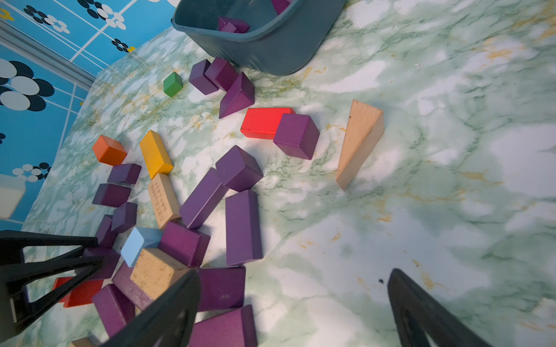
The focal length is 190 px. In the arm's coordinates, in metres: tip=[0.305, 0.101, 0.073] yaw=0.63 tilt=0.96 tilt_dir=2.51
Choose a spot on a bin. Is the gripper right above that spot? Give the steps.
Bin: pixel (280, 54)
Where the gripper would land: (323, 275)
Gap right in the picture ≈ -0.022 m
Gap up in the picture ≈ 0.194 m
Picture right, in the arm's axes = (cos(yaw), sin(yaw)) = (cos(0.63), sin(0.63)) = (0.808, 0.589)
Picture up, in the arm's axes = (-sin(yaw), cos(yaw)) = (-0.589, 0.808)
Move = gap right * picture right + gap up * picture up = -0.022 * (0.808, 0.589) + 0.194 * (-0.589, 0.808) = (-0.132, 0.144) m
New position = tip + move = (0.305, 0.101) + (-0.132, 0.144) = (0.173, 0.245) m
Length of the move = sqrt((-0.132)^2 + 0.144^2) = 0.195 m
Lined up (within 0.02 m)? 0.195 >= 0.02, so no
